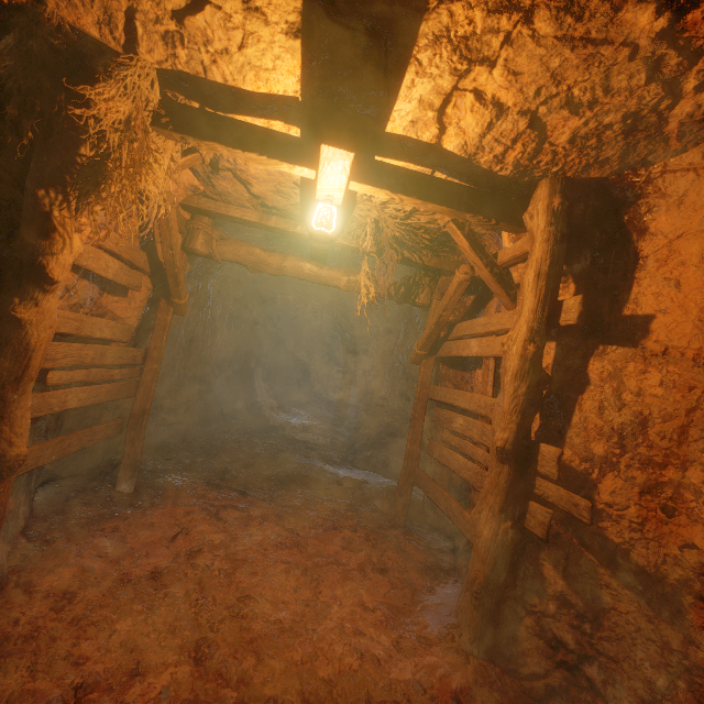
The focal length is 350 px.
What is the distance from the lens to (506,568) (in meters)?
3.06

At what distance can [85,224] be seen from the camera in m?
3.37

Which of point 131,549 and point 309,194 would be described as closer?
point 131,549

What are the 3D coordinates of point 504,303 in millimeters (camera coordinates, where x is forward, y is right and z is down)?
(4141, 1792, -576)

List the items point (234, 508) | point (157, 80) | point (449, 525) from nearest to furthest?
point (157, 80) → point (234, 508) → point (449, 525)

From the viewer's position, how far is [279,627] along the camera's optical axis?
124 inches

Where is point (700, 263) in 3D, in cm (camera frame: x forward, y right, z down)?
(259, 257, -65)

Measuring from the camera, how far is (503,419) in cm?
319

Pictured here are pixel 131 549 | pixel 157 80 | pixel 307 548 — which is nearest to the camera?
pixel 157 80

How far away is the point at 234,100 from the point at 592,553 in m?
4.81

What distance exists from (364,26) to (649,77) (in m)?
1.83

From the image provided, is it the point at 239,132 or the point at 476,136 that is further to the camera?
the point at 239,132

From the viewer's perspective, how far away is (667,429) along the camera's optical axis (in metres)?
2.49

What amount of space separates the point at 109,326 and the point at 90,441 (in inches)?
57.0

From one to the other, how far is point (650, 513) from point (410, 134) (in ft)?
11.6

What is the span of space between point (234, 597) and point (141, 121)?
13.9 ft

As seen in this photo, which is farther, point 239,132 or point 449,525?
point 449,525

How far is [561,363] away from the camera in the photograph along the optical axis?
3363 millimetres

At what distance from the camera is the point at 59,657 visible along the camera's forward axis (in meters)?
2.43

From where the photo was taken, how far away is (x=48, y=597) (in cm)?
285

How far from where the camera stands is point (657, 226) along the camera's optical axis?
2928mm

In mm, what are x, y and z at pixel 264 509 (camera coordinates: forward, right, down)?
(5312, -1320, 2382)

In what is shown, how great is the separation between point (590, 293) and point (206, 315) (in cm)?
796
